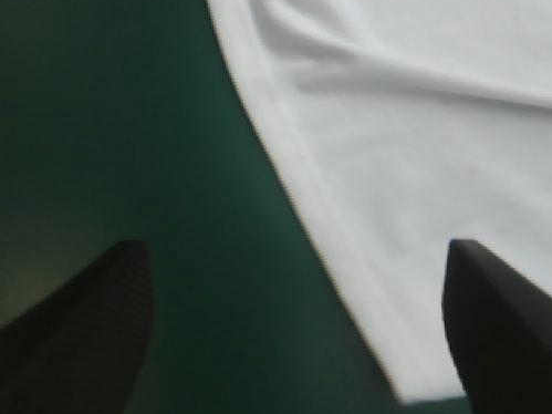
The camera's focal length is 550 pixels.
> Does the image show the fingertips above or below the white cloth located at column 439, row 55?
below
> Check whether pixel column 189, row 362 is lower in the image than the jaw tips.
yes
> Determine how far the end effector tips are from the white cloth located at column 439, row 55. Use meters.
0.227
